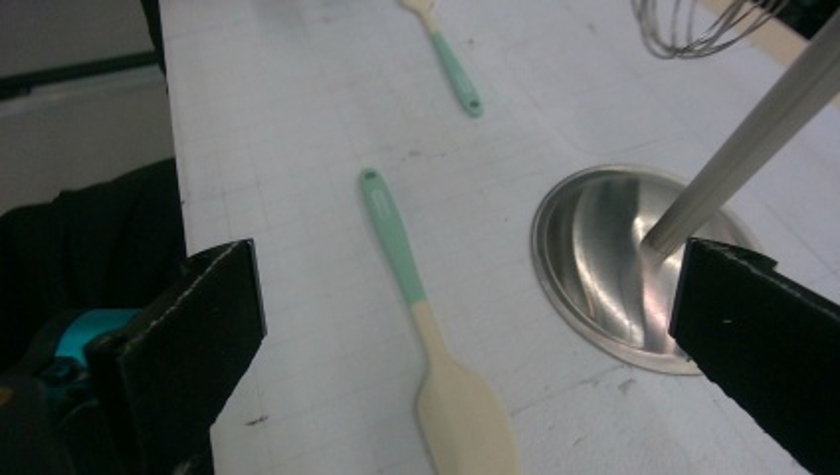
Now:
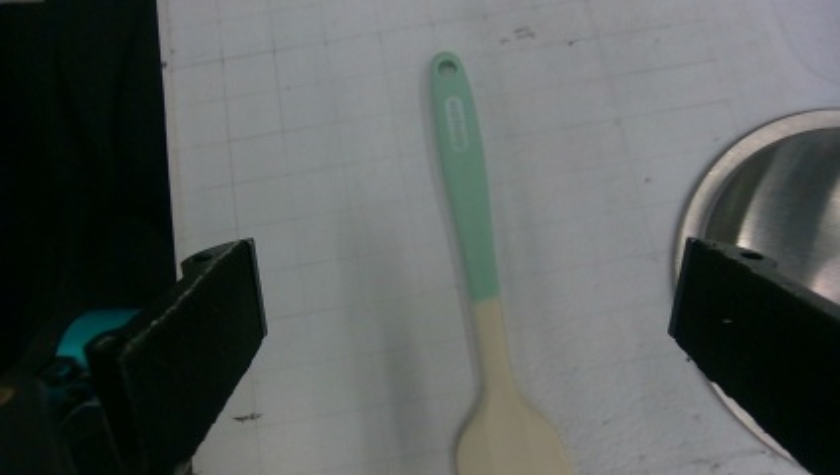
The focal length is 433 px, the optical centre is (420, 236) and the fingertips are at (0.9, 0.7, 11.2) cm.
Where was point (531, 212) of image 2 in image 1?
[438, 248]
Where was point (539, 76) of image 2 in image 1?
[428, 174]
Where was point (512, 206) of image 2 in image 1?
[425, 247]
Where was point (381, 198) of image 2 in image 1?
[339, 256]
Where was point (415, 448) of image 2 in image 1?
[386, 415]
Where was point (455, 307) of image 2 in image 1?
[400, 315]
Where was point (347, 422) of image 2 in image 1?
[334, 408]
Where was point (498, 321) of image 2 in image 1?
[429, 316]
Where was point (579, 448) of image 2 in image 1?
[503, 390]
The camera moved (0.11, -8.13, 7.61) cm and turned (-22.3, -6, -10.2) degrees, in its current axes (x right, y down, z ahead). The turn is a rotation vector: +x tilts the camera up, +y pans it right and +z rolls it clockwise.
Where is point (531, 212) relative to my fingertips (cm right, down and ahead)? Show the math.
Same point in image 1: (438, 248)
Lens distortion: small
With the camera's turn undone = (438, 248) rotated by (22.3, 6, 10.2) degrees = (500, 80)
Shift in y = 80 - 212 = -132 px
Pixels from centre = 80 - 236 = -156 px
Depth = (focal length * move down - pixels from centre * move ahead) / shift = (433 * (-8.13) - (-156) * 7.61) / (-132) = (-3520.29 - (-1187.16)) / (-132) = -2333.13 / (-132) = 17.7 cm
Right of the camera = (x - centre x) * depth / focal length = (531 - 420) * 17.7 / 433 = 4.5 cm
Down from the camera = (y - centre y) * depth / focal length = (212 - 236) * 17.7 / 433 = -1.0 cm
Offset = (right, down, depth) - fingertips = (4.5, -1.0, 17.7) - (0.9, 0.7, 11.2) = (3.6, -1.7, 6.5) cm
Would the fingertips close on that exact spot? no
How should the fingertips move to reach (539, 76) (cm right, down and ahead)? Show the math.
Same point in image 1: (428, 174)
Lens distortion: small
With the camera's turn undone = (428, 174) rotated by (22.3, 6, 10.2) degrees = (508, -12)
Shift in y = -12 - 76 = -88 px
Pixels from centre = -12 - 236 = -248 px
Depth = (focal length * move down - pixels from centre * move ahead) / shift = (433 * (-8.13) - (-248) * 7.61) / (-88) = (-3520.29 - (-1887.28)) / (-88) = -1633.01 / (-88) = 18.6 cm
Right of the camera = (x - centre x) * depth / focal length = (539 - 420) * 18.6 / 433 = 5.1 cm
Down from the camera = (y - centre y) * depth / focal length = (76 - 236) * 18.6 / 433 = -6.9 cm
Offset = (right, down, depth) - fingertips = (5.1, -6.9, 18.6) - (0.9, 0.7, 11.2) = (4.2, -7.6, 7.4) cm
Would the fingertips close on that exact spot? no
